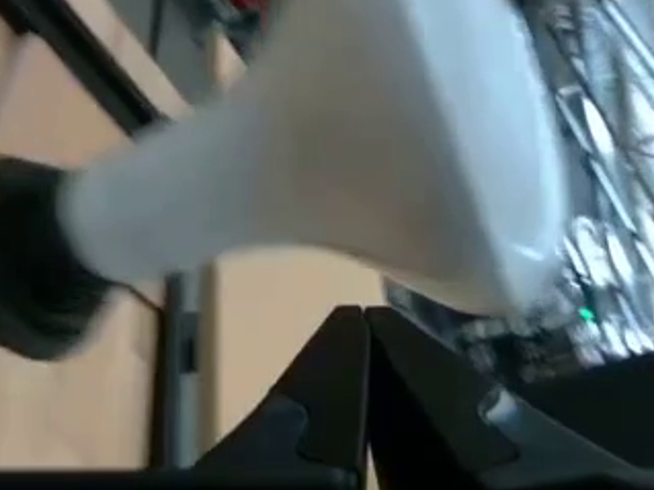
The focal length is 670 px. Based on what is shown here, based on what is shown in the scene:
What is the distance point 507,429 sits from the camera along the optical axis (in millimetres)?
66

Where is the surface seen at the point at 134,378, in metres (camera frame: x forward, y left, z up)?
(0.535, 0.157, -0.108)

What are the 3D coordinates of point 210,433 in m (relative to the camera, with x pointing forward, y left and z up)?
(0.591, 0.105, -0.168)

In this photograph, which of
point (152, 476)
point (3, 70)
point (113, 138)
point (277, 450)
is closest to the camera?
point (152, 476)

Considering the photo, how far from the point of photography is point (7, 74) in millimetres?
504

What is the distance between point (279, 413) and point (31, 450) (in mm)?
399

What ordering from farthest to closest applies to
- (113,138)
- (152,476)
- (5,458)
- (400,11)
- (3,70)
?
1. (113,138)
2. (3,70)
3. (5,458)
4. (400,11)
5. (152,476)

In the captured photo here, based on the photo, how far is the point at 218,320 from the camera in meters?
0.675

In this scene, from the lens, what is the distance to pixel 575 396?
4.277 ft

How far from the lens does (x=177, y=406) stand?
551 millimetres

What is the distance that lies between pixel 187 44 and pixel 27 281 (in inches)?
116.68

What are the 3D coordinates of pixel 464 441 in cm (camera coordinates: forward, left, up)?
(6.3, -1.3, -1.8)

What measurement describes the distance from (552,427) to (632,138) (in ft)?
17.101

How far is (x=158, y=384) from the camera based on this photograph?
55.8 centimetres

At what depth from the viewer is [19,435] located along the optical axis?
402 millimetres

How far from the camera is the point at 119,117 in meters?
0.626

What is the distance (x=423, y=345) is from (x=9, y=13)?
0.553 metres

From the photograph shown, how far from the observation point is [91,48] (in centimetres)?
60.7

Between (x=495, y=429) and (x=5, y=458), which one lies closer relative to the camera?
(x=495, y=429)

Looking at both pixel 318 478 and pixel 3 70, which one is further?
pixel 3 70

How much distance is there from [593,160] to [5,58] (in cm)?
498.6

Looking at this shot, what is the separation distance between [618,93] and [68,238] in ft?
17.162
